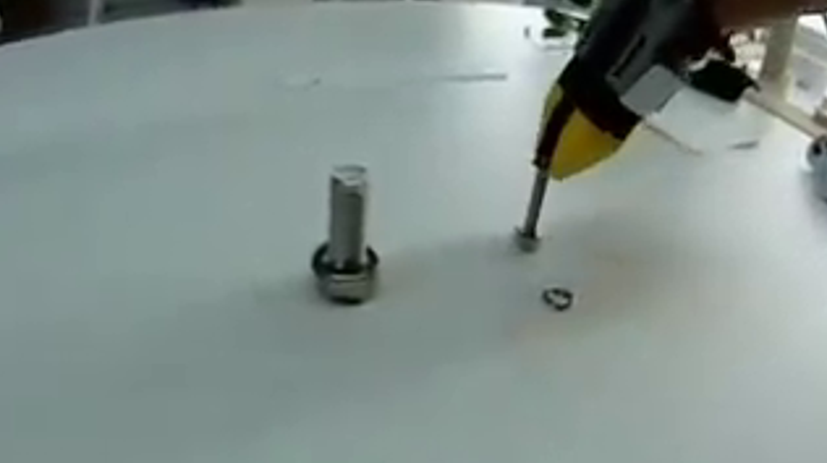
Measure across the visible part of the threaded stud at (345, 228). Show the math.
Actual size ≈ 7.1 cm
Opposite edges: (345, 166), (345, 302)
Size in pixels = 302 - 166 = 136 px
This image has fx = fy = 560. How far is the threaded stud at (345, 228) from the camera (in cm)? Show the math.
Distance from the camera = focal length · actual size / size in pixels = 560 · 7.1 / 136 = 29.2 cm
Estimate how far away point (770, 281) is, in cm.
34.8
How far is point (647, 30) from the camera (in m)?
0.240
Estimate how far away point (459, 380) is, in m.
0.254
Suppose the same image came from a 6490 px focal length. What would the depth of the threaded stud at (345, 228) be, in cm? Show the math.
Distance from the camera = focal length · actual size / size in pixels = 6490 · 7.1 / 136 = 338.8 cm
